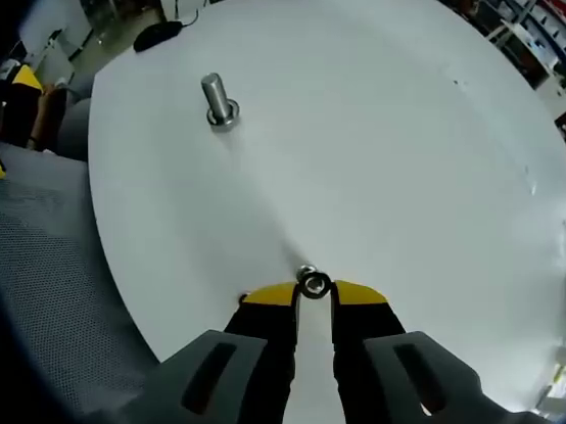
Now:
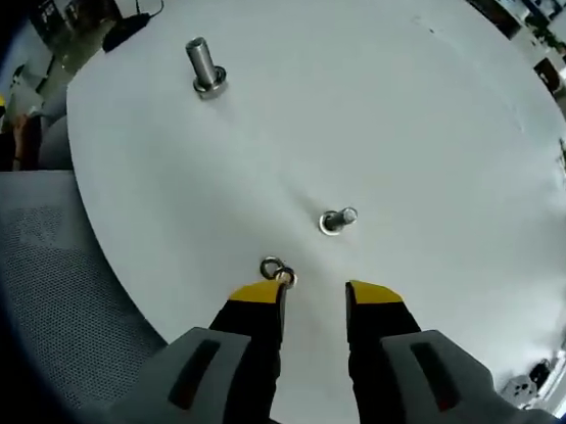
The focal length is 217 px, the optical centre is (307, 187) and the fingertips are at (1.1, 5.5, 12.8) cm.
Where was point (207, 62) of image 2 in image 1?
[221, 97]
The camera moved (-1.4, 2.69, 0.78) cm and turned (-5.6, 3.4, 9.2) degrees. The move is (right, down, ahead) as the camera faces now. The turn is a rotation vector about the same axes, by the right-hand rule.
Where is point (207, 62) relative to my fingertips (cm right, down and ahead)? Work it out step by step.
Same point in image 1: (221, 97)
Lens distortion: too large to triangulate
Depth: about 15.5 cm
Right of the camera: about -8.9 cm
Down from the camera: about -11.1 cm
From the fingertips = (right, down, depth) - fingertips = (-8.9, -11.1, 15.5) - (1.1, 5.5, 12.8) = (-10.0, -16.6, 2.7) cm
Would closing now pinch that exact spot? no
